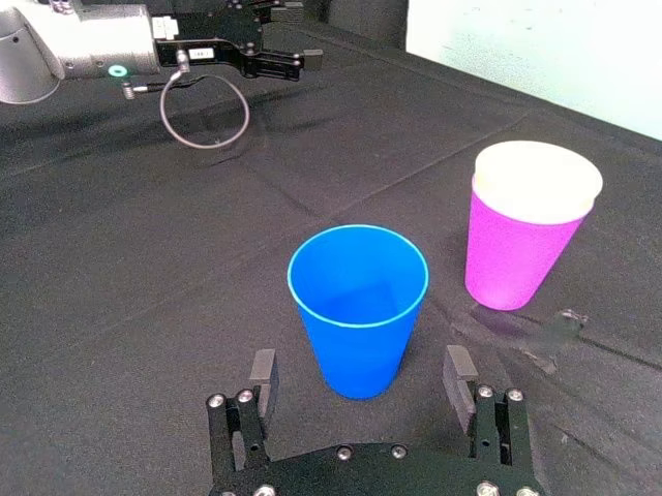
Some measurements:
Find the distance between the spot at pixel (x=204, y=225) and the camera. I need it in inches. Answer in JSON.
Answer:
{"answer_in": 13.4}
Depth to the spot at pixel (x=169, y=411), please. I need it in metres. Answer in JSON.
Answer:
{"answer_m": 0.224}
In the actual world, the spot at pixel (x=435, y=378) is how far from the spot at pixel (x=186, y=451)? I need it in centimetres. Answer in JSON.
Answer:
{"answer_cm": 13.9}
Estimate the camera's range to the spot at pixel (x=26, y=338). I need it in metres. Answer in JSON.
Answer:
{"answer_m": 0.264}
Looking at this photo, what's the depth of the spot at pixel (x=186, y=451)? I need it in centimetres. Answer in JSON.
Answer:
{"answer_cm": 20.8}
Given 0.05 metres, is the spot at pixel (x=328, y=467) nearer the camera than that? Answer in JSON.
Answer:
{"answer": false}
